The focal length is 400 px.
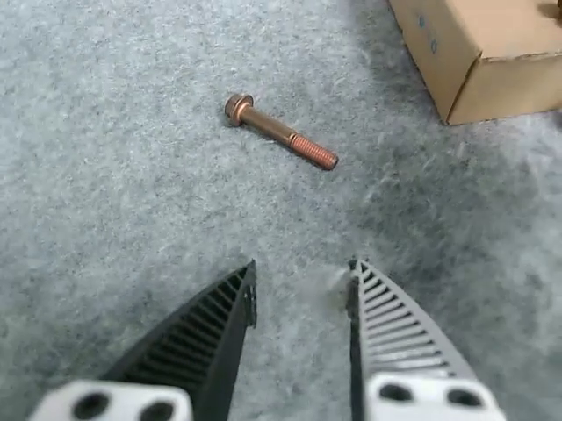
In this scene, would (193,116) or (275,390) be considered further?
(193,116)

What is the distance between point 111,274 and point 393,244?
5.71 inches

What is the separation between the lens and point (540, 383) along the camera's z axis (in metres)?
0.164

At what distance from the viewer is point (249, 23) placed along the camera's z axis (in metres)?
0.299

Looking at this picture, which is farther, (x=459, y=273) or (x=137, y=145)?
(x=137, y=145)

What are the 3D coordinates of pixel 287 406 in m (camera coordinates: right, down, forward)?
(0.003, 0.083, 0.168)

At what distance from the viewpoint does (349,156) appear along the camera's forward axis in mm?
230

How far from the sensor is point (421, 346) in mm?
88

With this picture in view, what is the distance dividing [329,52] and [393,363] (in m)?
0.239

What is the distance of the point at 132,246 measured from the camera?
21.1 cm

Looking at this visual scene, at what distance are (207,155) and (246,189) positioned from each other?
0.036 metres

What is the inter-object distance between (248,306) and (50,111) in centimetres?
23.1

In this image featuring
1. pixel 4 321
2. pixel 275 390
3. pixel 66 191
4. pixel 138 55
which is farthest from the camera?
pixel 138 55

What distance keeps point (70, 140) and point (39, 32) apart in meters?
0.130

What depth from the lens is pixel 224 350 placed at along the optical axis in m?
0.093

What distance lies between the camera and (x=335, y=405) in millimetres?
167

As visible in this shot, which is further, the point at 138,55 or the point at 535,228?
the point at 138,55

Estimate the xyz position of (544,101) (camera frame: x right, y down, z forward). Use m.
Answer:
(0.150, -0.061, 0.225)

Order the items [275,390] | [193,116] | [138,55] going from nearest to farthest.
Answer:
[275,390], [193,116], [138,55]

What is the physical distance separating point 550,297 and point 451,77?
122 mm

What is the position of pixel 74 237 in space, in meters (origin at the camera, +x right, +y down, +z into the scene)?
(-0.113, 0.015, 0.218)

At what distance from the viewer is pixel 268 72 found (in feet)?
0.889

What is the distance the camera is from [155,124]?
0.255 metres
